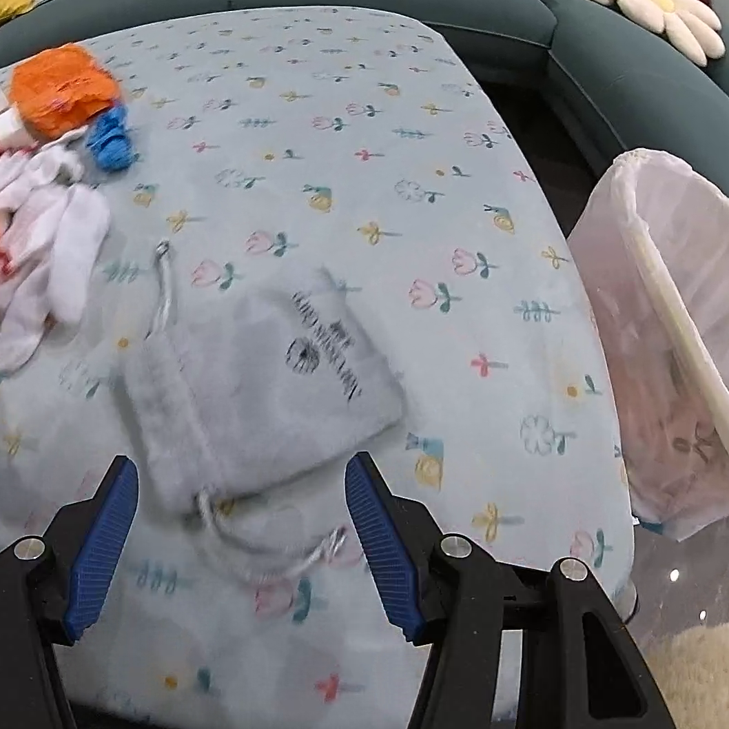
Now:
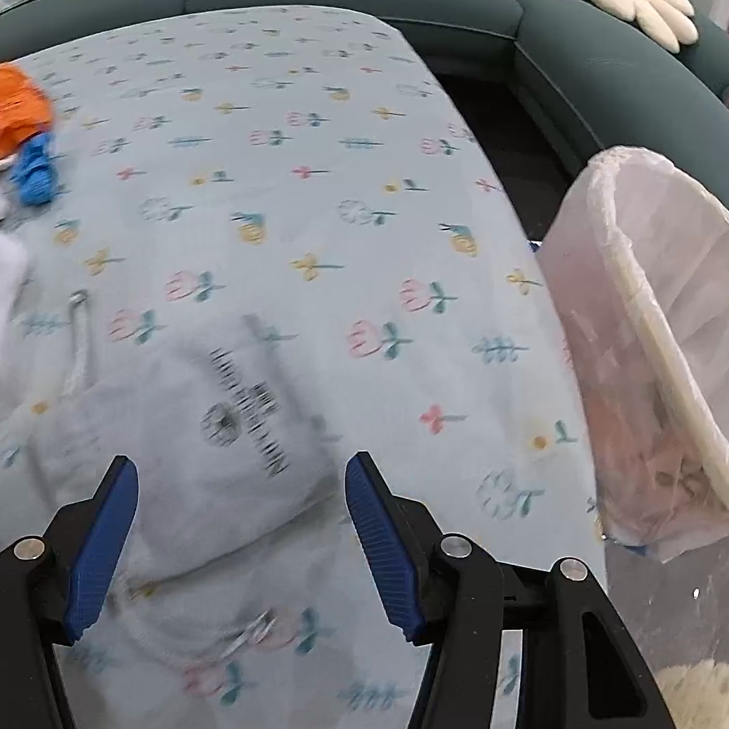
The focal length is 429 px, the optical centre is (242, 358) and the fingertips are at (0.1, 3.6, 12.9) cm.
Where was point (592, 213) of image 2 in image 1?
[615, 202]
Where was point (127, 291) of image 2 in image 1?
[207, 246]
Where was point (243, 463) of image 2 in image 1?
[322, 389]
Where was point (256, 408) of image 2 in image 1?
[333, 343]
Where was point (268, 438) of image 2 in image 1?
[344, 368]
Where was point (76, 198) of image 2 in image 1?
[151, 166]
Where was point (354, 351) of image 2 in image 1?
[413, 304]
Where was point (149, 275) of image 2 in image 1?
[228, 234]
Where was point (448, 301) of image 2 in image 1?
[492, 269]
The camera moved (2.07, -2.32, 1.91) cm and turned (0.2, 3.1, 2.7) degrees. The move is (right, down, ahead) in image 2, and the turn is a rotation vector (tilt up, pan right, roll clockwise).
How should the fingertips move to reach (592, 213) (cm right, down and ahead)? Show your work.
Match in image 1: (615, 202)
Lens distortion: too large to triangulate
Depth by eye ≈ 14.7 cm
Right of the camera ≈ 17.1 cm
Down from the camera ≈ -7.1 cm
Offset = (right, down, depth) − fingertips = (17.1, -7.1, 14.7) − (0.1, 3.6, 12.9) = (17.0, -10.7, 1.8) cm
Between the fingers? no
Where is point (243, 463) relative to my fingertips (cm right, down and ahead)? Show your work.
Match in image 1: (322, 389)
Lens distortion: small
Without the rotation = (322, 389) rotated by (-0.2, -3.1, -2.7) degrees = (300, 387)
Parallax in y = 387 − 463 = -76 px
Pixels from centre = 387 − 358 = 29 px
Depth = (focal length × move down − pixels from centre × move ahead) ÷ parallax = (429 × (-2.32) − 29 × 1.91) ÷ (-76) = (-995.28 − 55.39) ÷ (-76) = -1050.67 ÷ (-76) = 13.8 cm
Right of the camera = (x − centre x) × depth ÷ focal length = (243 − 242) × 13.8 ÷ 429 = 0.0 cm
Down from the camera = (y − centre y) × depth ÷ focal length = (463 − 358) × 13.8 ÷ 429 = 3.4 cm
Offset = (right, down, depth) − fingertips = (0.0, 3.4, 13.8) − (0.1, 3.6, 12.9) = (-0.1, -0.2, 0.9) cm
Between the fingers? maybe
